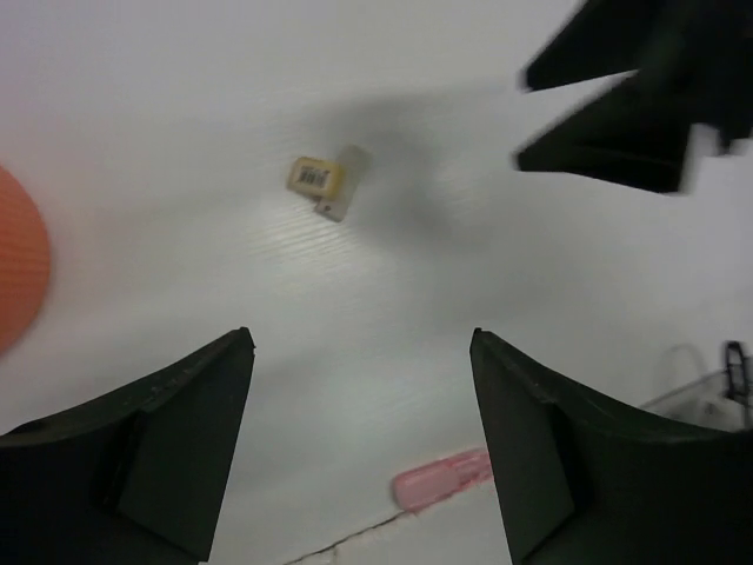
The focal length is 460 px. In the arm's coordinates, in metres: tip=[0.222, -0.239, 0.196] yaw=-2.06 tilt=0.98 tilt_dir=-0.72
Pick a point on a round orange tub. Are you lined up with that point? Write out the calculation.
Round orange tub: pixel (25, 244)
Going straight down, the gripper lands at: (288, 328)
Gap right in the image: about -0.146 m
Gap up in the image: about 0.048 m
Image right, in the arm's axes = (cos(yaw), sin(yaw)) = (cos(-2.06), sin(-2.06)) = (-0.470, -0.883)
Image up, in the arm's axes = (-sin(yaw), cos(yaw)) = (0.883, -0.470)
Move = gap right * image right + gap up * image up = -0.146 * (-0.470, -0.883) + 0.048 * (0.883, -0.470) = (0.111, 0.106) m
Goal = tip + move = (0.222, -0.239) + (0.111, 0.106) = (0.333, -0.133) m
Length of the move = sqrt(0.111^2 + 0.106^2) = 0.153 m
Lined up (within 0.02 m)? 0.153 >= 0.02, so no
